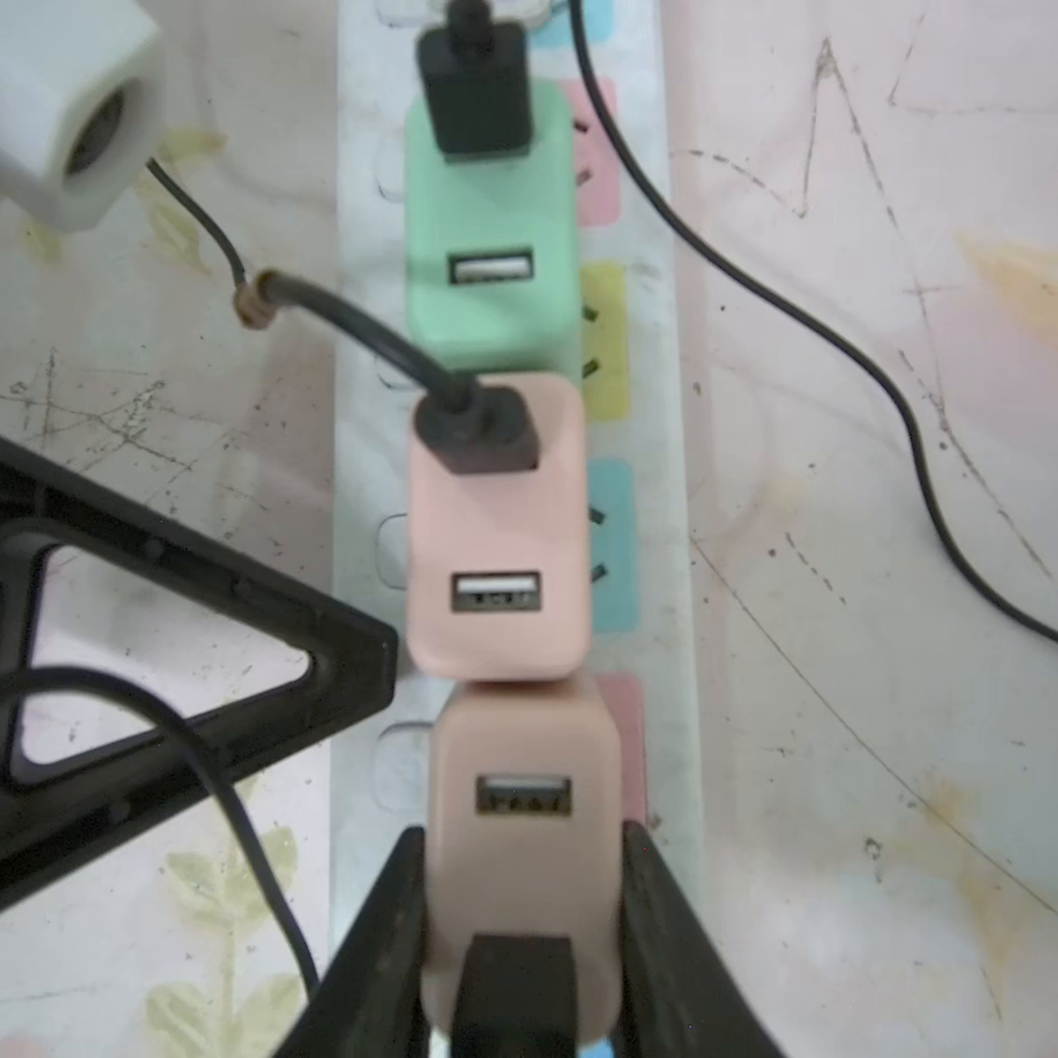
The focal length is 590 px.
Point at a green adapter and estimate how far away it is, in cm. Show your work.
Pixel: (491, 214)
Endpoints: (408, 234), (577, 231)
Span in the image = √((577 - 408)² + (234 - 231)²) = 169 px
Actual span ≈ 2.6 cm
Distance from the camera = focal length × actual span / span in the image = 590 × 2.6 / 169 = 9.1 cm
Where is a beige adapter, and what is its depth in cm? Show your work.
Pixel: (526, 758)
Endpoints: (426, 854), (620, 860)
Span in the image = √((620 - 426)² + (860 - 854)²) = 194 px
Actual span ≈ 2.6 cm
Distance from the camera = focal length × actual span / span in the image = 590 × 2.6 / 194 = 7.9 cm
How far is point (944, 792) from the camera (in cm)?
14.3
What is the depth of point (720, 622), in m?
0.151
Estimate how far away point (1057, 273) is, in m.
0.155
